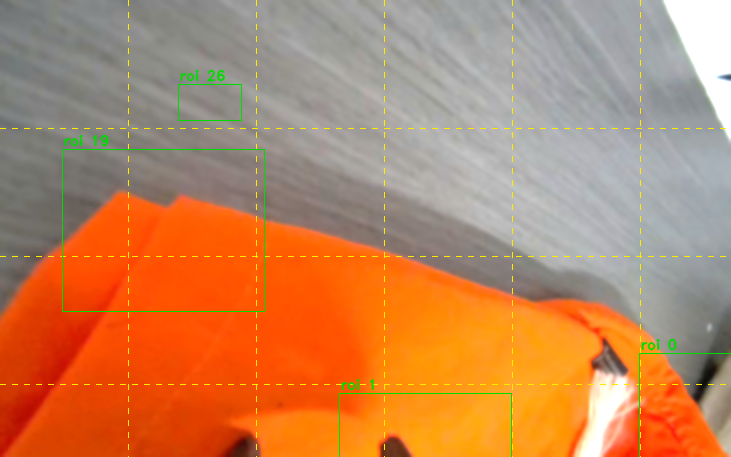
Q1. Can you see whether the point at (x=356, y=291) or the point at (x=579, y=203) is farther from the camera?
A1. The point at (x=579, y=203).

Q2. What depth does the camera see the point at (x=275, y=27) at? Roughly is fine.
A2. 3 inches.

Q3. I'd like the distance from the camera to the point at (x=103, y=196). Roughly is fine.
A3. 3 inches.

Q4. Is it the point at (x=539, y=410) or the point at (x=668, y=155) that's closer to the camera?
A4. The point at (x=539, y=410).

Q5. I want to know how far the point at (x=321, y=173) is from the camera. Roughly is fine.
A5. 4 inches.

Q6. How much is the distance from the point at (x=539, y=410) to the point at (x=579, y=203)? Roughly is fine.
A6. 3 inches.

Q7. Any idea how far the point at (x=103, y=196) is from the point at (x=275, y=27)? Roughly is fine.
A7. 2 inches.

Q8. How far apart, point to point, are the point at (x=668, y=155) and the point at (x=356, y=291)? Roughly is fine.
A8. 9 inches.

